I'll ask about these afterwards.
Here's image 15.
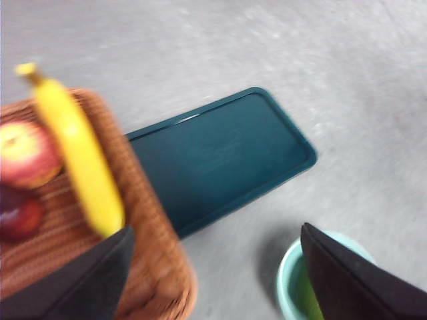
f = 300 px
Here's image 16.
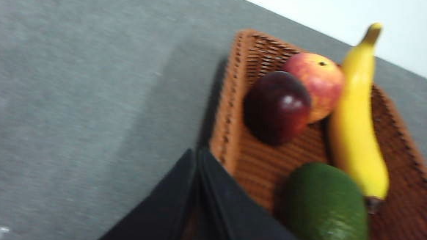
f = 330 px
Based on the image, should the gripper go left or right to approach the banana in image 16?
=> Right.
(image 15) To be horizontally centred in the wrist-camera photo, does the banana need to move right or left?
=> Right.
